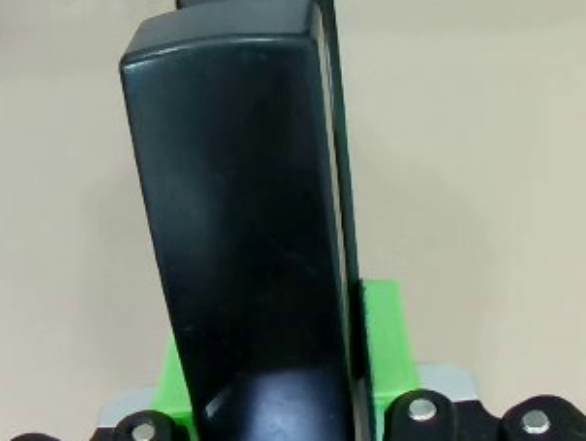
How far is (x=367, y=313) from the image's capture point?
13.8 cm

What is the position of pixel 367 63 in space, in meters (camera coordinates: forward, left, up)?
(0.338, -0.037, 0.076)

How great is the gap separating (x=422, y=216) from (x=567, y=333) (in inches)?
4.62

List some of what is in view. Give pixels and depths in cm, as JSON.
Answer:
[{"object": "stapler", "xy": [247, 302], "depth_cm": 10.8}]

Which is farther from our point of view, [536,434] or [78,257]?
[78,257]

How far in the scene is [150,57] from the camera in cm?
9.2

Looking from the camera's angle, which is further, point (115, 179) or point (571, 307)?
point (571, 307)

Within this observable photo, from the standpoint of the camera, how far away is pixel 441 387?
0.388 ft

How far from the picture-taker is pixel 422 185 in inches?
14.10

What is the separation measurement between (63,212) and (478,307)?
23.1cm

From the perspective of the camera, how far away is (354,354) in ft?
0.436

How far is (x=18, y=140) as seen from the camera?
347 millimetres

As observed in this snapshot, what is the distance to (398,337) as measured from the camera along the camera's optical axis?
13.2cm

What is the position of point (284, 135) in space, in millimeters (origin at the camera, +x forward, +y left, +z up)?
(96, 1, 12)

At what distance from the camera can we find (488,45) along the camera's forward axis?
13.24 inches

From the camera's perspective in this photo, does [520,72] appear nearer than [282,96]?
No

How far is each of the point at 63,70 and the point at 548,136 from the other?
0.253 meters
